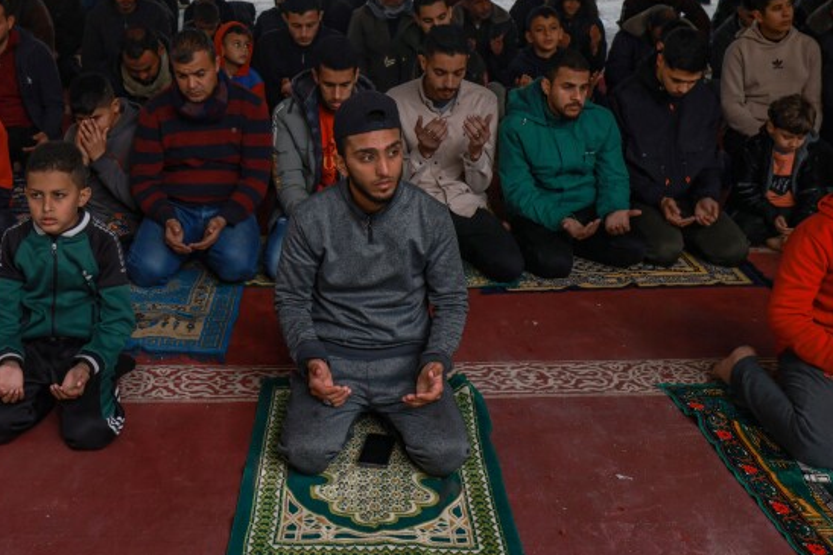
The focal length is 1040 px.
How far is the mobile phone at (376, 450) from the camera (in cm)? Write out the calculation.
Edges: (359, 450), (394, 450)
True size across the line of sight ≈ 10.5 cm
Size in the image = 394 - 359 = 35 px
Depth = focal length × true size / size in the image = 1040 × 10.5 / 35 = 312.0 cm
